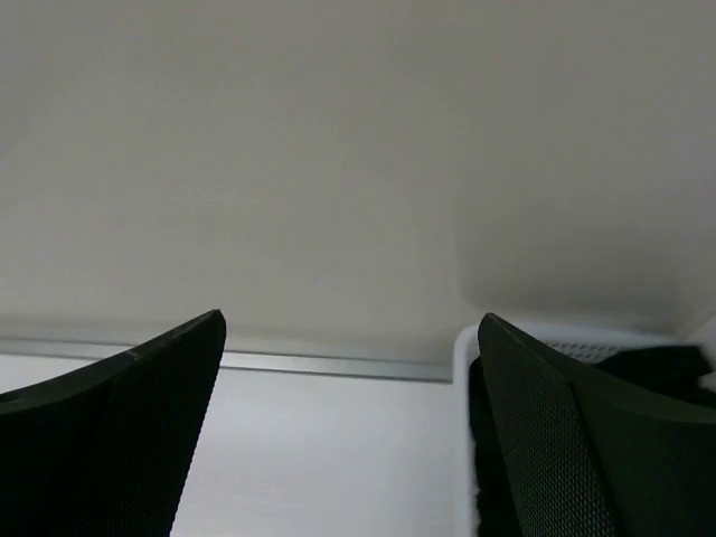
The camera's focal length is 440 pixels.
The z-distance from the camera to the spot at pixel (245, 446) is 53 cm.
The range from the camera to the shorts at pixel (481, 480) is 45 cm.
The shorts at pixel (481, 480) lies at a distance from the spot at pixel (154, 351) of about 43 cm.
